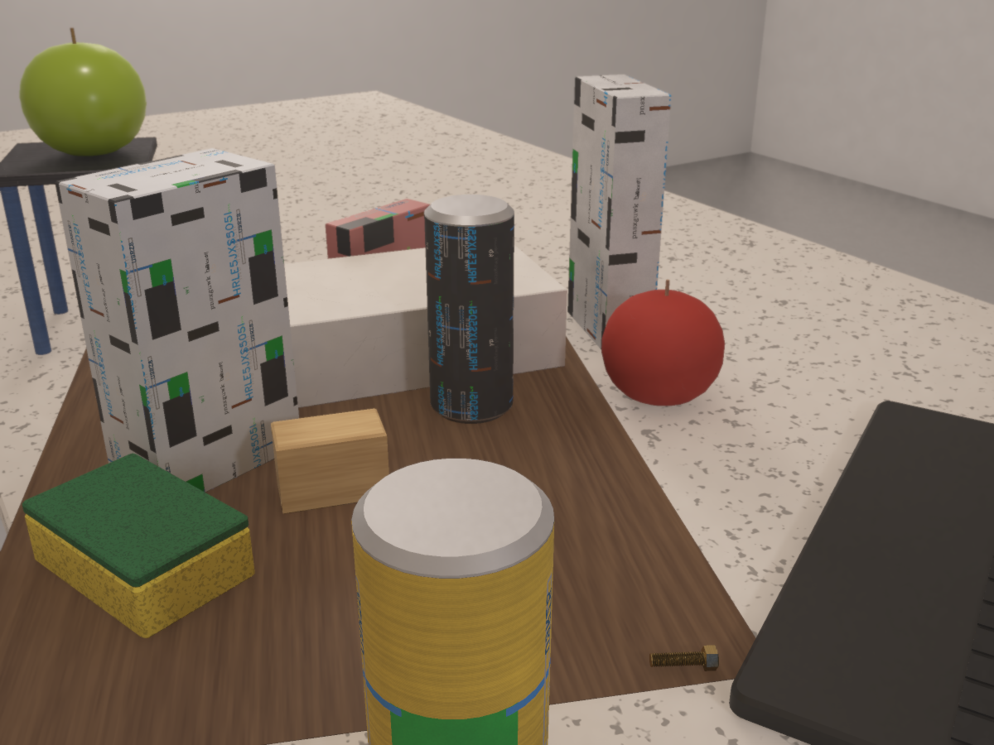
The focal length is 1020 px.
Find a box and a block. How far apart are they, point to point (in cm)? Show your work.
Box: pixel (184, 310), depth ≈ 51.8 cm
Block: pixel (328, 459), depth ≈ 53.6 cm
Gap across the image ≈ 10.5 cm
Depth gap = 53.6 − 51.8 = 1.8 cm
Total distance = √(gap across the image² + depth gap²) = √(10.5² + 1.8²) = 10.7 cm
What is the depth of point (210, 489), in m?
0.566
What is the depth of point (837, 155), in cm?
390.5
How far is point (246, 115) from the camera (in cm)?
148.2
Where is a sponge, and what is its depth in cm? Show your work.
Position in the image: (140, 542)
Edges: (92, 601), (181, 479)
Span in the image = √((181 − 92)² + (601 − 479)²) = 151 px
True span ≈ 7.0 cm
Depth = focal length × true span ÷ span in the image = 1020 × 7.0 ÷ 151 = 47.3 cm
